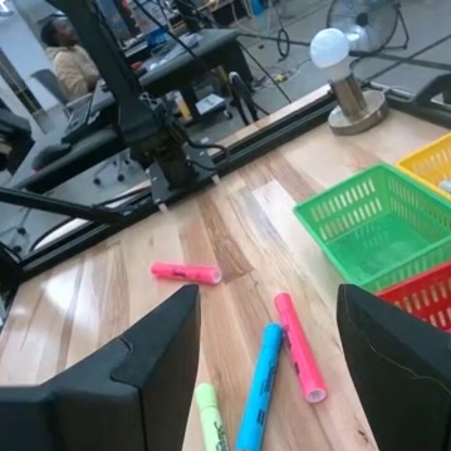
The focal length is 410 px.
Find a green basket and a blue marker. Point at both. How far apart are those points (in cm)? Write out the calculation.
Green basket: pixel (386, 228), depth: about 44.4 cm
Blue marker: pixel (251, 426), depth: about 31.2 cm
Offset across the image: about 21.7 cm
Depth offset = 44.4 - 31.2 = 13.2 cm
Straight-line distance = sqrt(offset across the image^2 + depth offset^2) = sqrt(21.7^2 + 13.2^2) = 25.4 cm
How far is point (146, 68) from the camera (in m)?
1.235
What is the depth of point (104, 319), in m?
0.541
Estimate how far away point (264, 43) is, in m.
4.555
